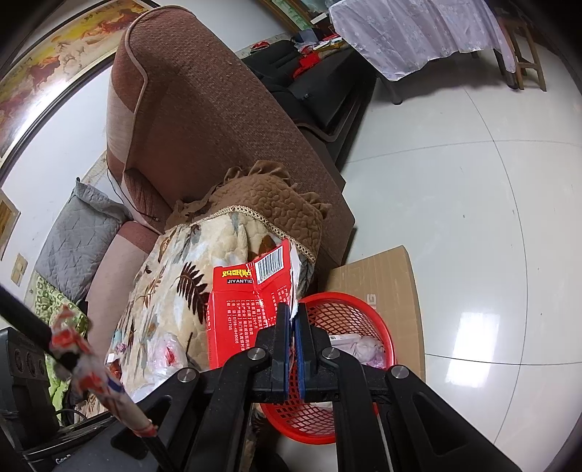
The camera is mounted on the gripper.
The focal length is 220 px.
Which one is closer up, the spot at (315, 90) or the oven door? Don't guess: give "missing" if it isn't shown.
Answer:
missing
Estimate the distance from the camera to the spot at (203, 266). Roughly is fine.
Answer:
373 mm
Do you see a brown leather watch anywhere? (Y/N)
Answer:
N
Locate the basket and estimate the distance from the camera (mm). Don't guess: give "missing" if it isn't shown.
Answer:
(342, 312), 322 mm
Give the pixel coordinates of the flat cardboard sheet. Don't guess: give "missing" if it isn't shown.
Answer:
(378, 276)
